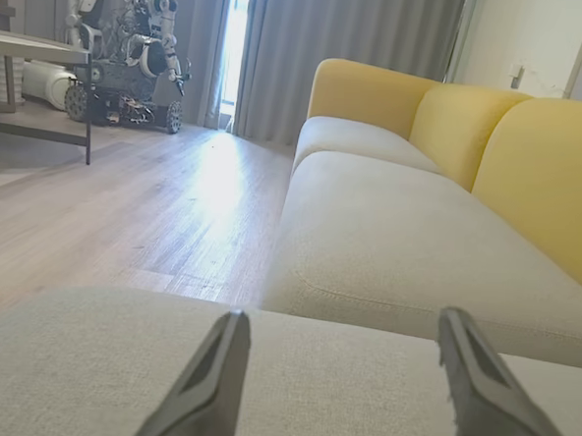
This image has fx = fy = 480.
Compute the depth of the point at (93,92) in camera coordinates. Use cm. 311.2
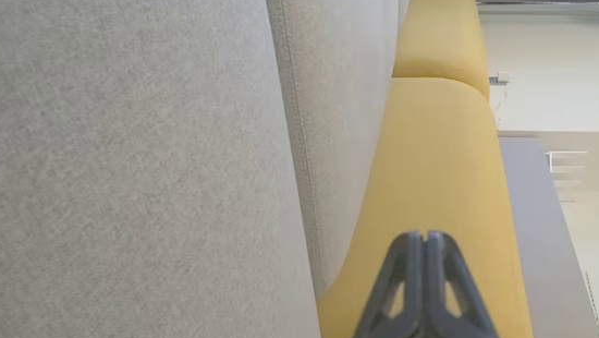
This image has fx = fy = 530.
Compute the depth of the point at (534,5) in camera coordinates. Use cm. 345.6
